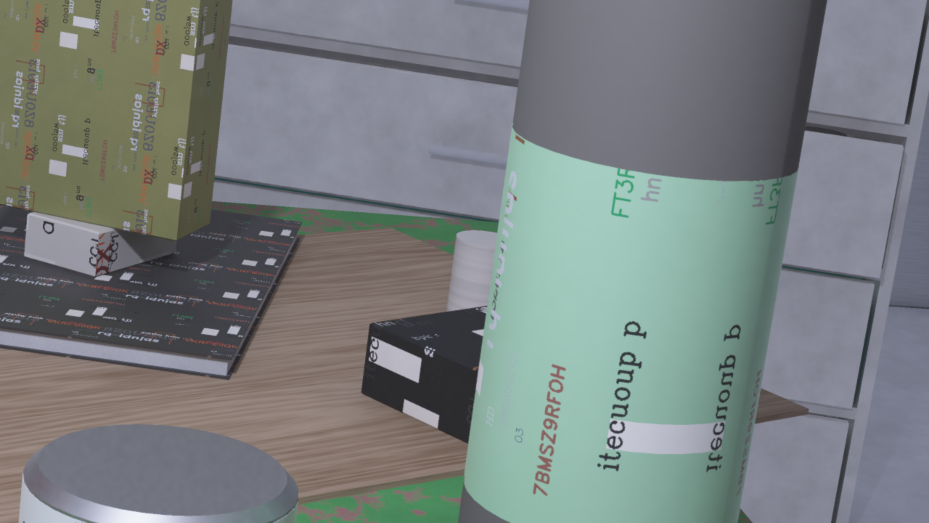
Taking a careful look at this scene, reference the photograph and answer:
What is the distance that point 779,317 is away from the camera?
2443 millimetres

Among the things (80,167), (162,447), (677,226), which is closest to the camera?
(677,226)

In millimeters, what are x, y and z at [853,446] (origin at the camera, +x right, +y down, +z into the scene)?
(437, 207, 2480)

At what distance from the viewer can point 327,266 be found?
1.067 meters

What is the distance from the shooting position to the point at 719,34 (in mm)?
623

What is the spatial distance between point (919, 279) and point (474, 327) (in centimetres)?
282.6

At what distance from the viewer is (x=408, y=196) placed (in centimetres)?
242.0

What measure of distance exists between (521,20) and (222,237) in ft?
4.516

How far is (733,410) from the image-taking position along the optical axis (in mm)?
665

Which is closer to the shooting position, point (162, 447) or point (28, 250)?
point (162, 447)

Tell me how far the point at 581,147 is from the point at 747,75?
5.2cm

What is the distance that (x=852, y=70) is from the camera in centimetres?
236.8

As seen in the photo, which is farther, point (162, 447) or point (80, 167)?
point (80, 167)

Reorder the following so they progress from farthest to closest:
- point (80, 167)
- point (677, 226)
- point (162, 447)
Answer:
point (80, 167) → point (162, 447) → point (677, 226)

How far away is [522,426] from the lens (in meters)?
0.664

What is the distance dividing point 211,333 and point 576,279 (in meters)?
0.298

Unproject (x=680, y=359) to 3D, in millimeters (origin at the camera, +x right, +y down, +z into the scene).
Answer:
(63, 29, 648)

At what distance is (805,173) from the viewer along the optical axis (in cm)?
236.1

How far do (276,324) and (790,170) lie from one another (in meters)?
0.361

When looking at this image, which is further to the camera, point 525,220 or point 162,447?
point 162,447

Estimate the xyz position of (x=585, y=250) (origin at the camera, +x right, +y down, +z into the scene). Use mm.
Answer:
(35, -3, 643)

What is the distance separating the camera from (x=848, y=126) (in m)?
2.395

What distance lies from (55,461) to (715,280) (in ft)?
0.686
